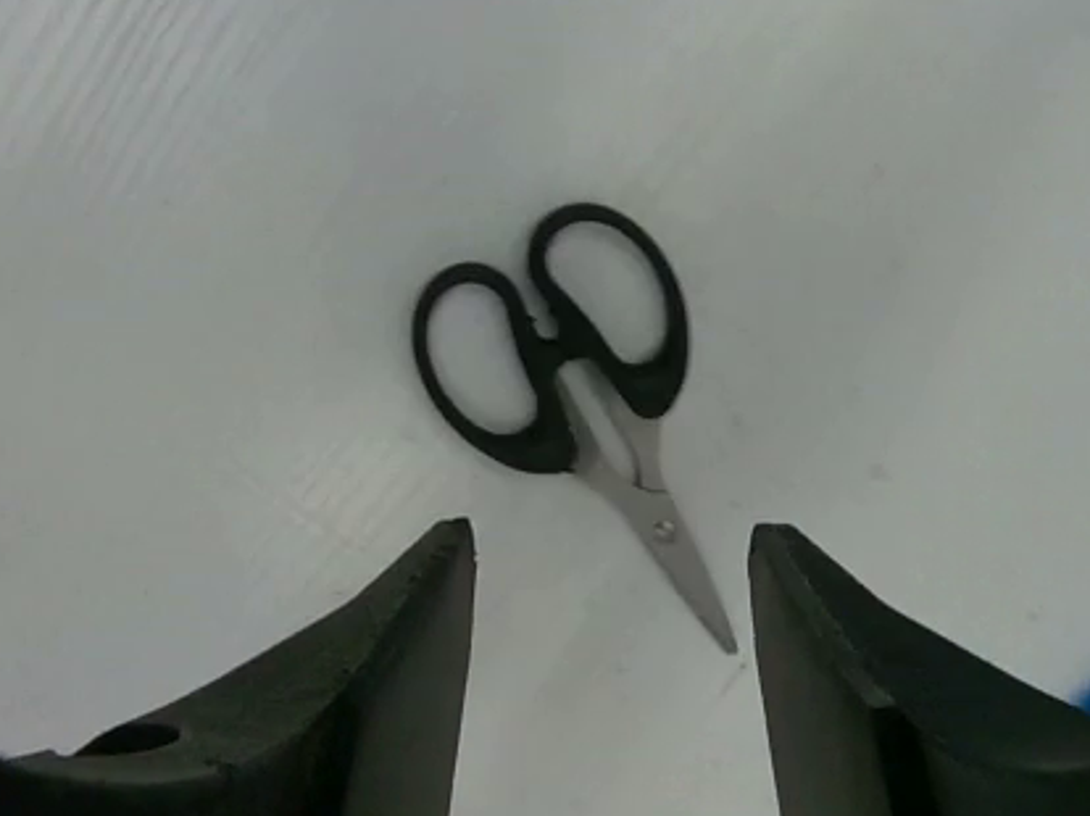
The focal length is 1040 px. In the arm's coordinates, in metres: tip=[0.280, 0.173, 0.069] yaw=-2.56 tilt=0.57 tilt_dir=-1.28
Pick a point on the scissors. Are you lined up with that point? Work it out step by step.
Scissors: pixel (572, 388)
Going straight down, the gripper lands at: (544, 389)
Error right in the image ~ 0.007 m
Error up in the image ~ -0.001 m
Image right, in the arm's axes = (cos(yaw), sin(yaw)) = (cos(-2.56), sin(-2.56)) = (-0.836, -0.549)
Image up, in the arm's axes = (-sin(yaw), cos(yaw)) = (0.549, -0.836)
Move = error right * image right + error up * image up = 0.007 * (-0.836, -0.549) + (-0.001) * (0.549, -0.836) = (-0.006, -0.003) m
New position = tip + move = (0.280, 0.173) + (-0.006, -0.003) = (0.274, 0.170) m
Length of the move = sqrt((-0.006)**2 + (-0.003)**2) = 0.007 m
Lined up (within 0.02 m)? 0.007 < 0.02, so yes
